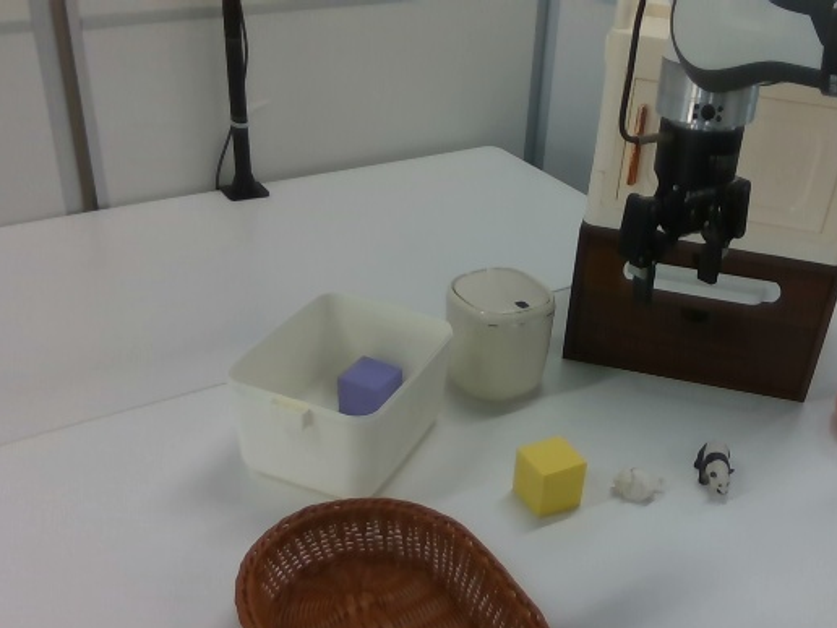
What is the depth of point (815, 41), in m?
0.655
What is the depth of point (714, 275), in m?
0.978
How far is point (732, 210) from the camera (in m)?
0.960
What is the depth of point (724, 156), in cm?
86.8
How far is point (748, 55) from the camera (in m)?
0.688
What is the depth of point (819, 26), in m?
0.650
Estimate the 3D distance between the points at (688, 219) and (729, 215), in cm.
9.4
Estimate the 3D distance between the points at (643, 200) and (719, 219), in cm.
9.6
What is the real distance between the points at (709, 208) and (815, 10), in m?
0.277
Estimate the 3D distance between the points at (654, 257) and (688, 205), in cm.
5.6
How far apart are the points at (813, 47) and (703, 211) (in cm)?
27.3
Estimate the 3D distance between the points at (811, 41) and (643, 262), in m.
0.288
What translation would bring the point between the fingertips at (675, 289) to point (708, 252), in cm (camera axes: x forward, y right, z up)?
1.1, 3.4, 3.8
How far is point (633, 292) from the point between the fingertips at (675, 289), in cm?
5.5
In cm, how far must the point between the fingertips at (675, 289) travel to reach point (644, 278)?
5.9
